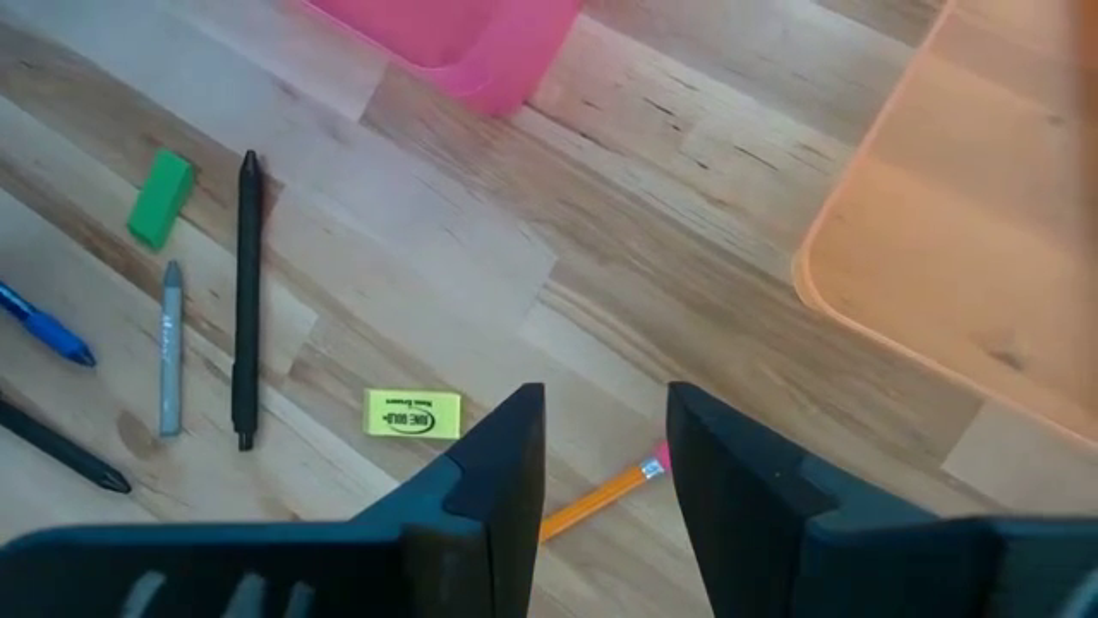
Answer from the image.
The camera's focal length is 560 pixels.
When you look at this picture and think about how far things are from the camera, which would you say is nearer, the green eraser @ <165, 189> or the long orange pencil @ <654, 466>?
Options: the long orange pencil | the green eraser
the long orange pencil
Looking at the picture, what's the actual width of the yellow-green eraser @ <405, 412>?
Options: 4.2 centimeters | 1.0 centimeters | 2.0 centimeters | 8.7 centimeters
2.0 centimeters
Please compute the straight-line distance between the yellow-green eraser @ <405, 412> and the black pen @ <249, 220>.
Options: 3.1 centimeters | 12.3 centimeters | 6.2 centimeters
12.3 centimeters
Length of the yellow-green eraser @ <405, 412>?
Options: 4.5 centimeters | 2.2 centimeters | 1.1 centimeters
4.5 centimeters
